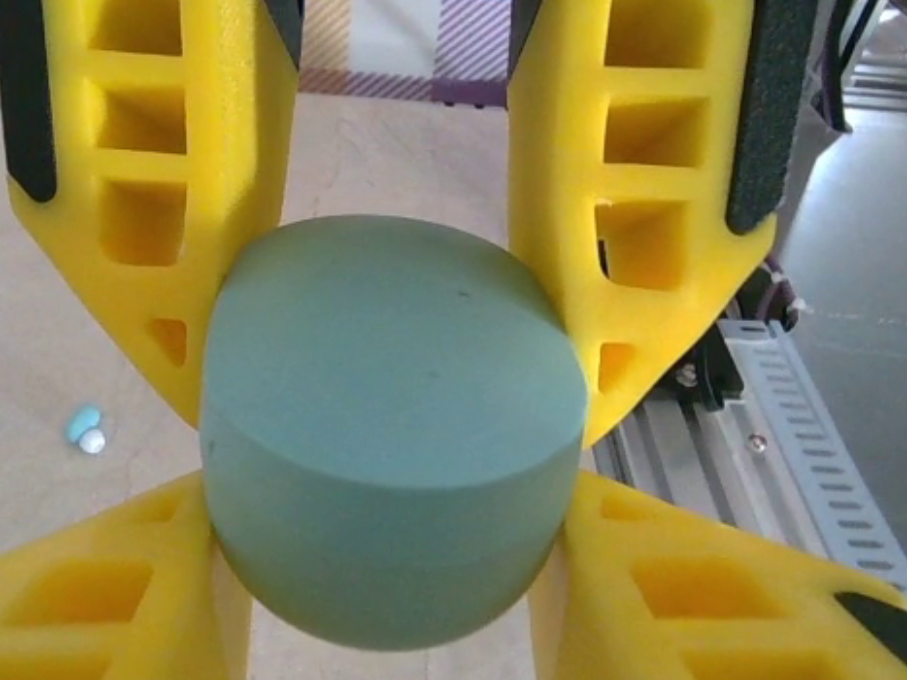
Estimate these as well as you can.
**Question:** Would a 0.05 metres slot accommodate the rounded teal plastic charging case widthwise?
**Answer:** Yes

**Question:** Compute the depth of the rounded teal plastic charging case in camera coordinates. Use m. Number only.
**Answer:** 0.065

